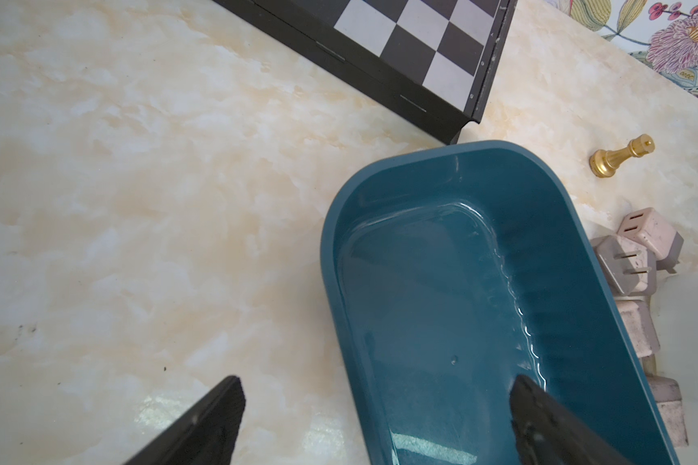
* **jaw tips to the blue storage box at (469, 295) forward along the approach axis:** 11 centimeters
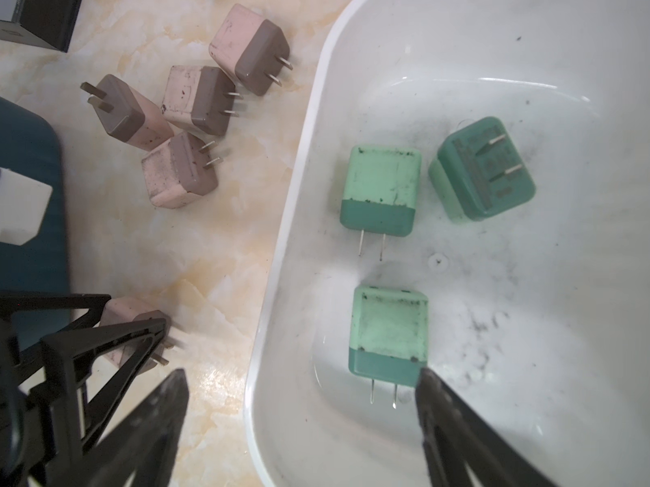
* **jaw tips to the white plastic tub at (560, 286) forward along the approach axis:** 7 centimeters
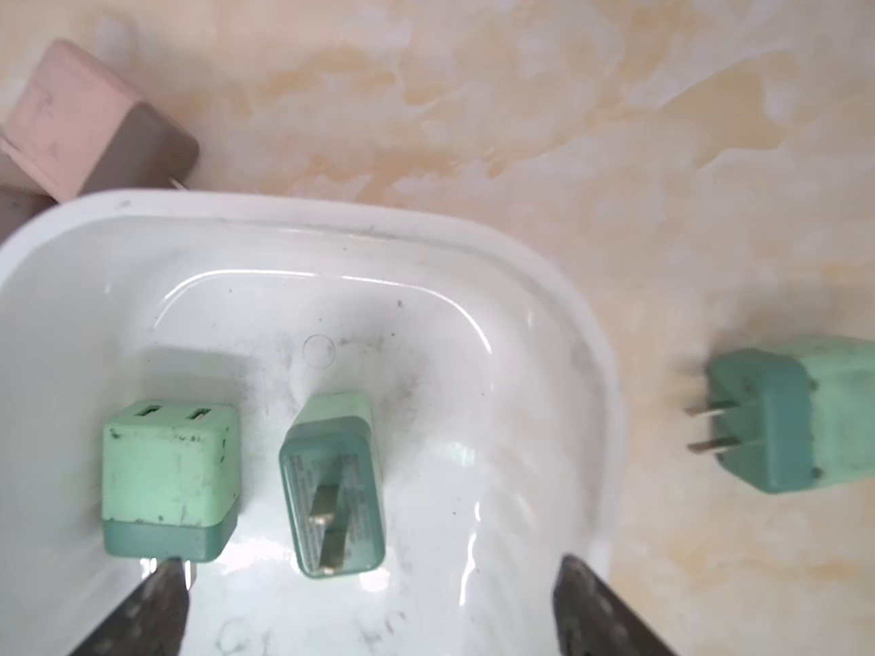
* **jaw tips to the white plastic tub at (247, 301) forward along the approach axis:** 10 centimeters
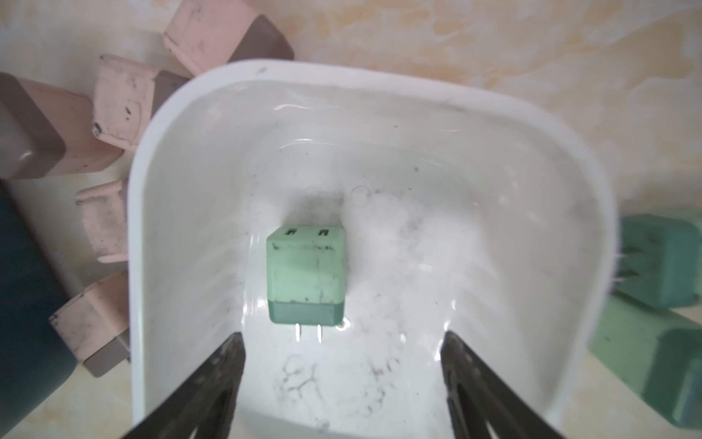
* **jaw tips to the white plastic tub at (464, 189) forward along the approach axis:** 7 centimeters
